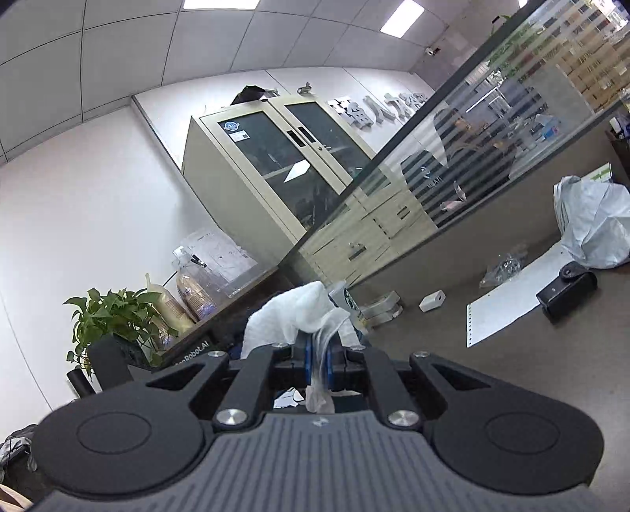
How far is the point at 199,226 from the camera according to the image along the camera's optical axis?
4.187 ft

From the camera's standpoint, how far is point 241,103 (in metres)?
1.148

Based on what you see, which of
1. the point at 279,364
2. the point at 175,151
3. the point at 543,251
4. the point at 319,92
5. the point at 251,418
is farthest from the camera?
the point at 319,92

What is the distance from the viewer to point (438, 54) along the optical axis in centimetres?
338.6

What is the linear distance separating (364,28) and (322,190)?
7.569 feet

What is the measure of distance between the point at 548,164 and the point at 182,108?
1.828 meters

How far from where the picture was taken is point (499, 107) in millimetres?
362

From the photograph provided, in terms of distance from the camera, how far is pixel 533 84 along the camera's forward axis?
29.9cm

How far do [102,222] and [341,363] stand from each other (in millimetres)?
1397

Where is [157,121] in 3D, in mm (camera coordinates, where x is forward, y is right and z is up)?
(1359, -922, 804)

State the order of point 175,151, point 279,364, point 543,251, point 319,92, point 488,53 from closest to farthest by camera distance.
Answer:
point 279,364 < point 488,53 < point 543,251 < point 175,151 < point 319,92

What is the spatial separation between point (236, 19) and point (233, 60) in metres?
0.384

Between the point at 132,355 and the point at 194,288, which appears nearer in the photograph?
the point at 132,355

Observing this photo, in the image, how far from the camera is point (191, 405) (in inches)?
2.30

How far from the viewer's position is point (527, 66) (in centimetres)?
28.8

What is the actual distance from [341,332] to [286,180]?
3.439ft

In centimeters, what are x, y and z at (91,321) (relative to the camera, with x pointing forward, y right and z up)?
(65.1, -66.0, -17.3)

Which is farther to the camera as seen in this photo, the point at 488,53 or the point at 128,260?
the point at 128,260

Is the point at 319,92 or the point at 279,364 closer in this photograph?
the point at 279,364

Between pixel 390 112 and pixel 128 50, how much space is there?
7.807ft

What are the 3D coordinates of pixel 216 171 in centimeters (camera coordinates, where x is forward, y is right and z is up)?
(107.2, -40.1, 35.6)

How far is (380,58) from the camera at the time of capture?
295.1 centimetres

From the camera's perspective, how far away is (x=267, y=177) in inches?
41.79
